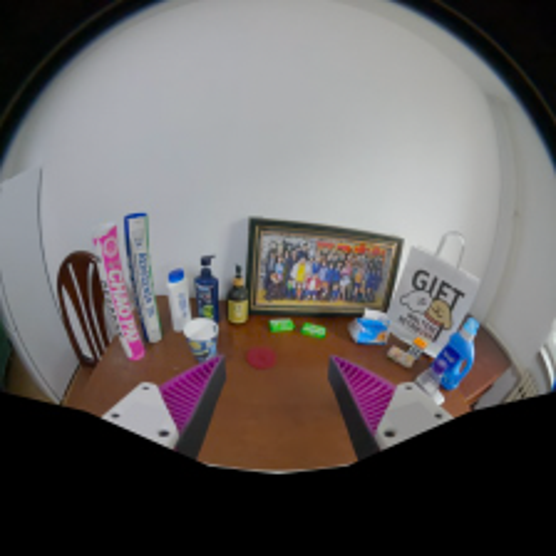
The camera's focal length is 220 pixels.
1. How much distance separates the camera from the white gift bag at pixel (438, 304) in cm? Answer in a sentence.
In camera coordinates, the white gift bag at pixel (438, 304) has a depth of 59.8 centimetres.
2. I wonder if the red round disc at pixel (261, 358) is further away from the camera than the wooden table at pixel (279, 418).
yep
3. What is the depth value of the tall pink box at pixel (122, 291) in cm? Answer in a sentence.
From the look of it, the tall pink box at pixel (122, 291) is 42.4 centimetres from the camera.
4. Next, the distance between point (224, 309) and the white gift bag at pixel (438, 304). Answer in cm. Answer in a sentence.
The straight-line distance between point (224, 309) and the white gift bag at pixel (438, 304) is 79.1 centimetres.
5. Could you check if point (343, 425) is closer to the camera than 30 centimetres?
nope
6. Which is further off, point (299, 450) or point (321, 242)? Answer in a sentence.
Between point (321, 242) and point (299, 450), the one that lies farther from the camera is point (321, 242).
